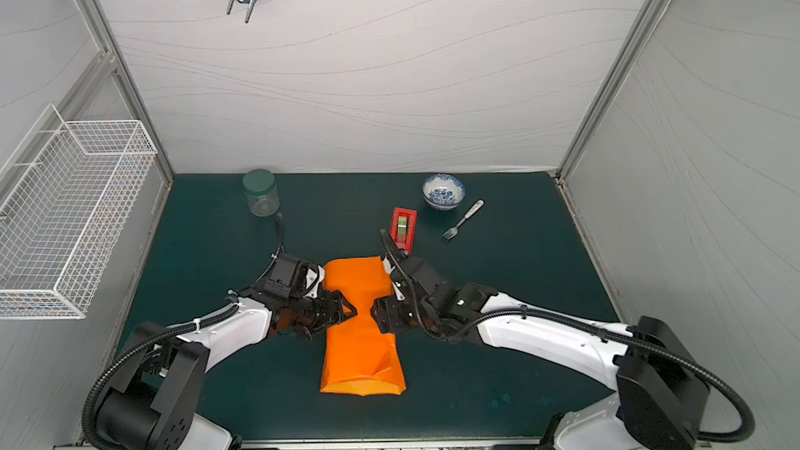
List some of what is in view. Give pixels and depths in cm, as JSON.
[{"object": "blue white ceramic bowl", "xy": [443, 191], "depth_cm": 118.2}, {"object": "white wire basket", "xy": [40, 239], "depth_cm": 70.0}, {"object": "green lid glass jar", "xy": [260, 187], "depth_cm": 107.4}, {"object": "silver fork", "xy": [452, 233], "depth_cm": 111.5}]
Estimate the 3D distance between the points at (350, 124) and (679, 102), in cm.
74.0
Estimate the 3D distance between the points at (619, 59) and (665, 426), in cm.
87.5
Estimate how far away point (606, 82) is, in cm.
104.2
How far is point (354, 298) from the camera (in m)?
0.898
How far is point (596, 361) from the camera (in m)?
0.468
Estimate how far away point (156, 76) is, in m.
1.019
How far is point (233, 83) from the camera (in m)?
1.042
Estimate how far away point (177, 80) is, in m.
1.027
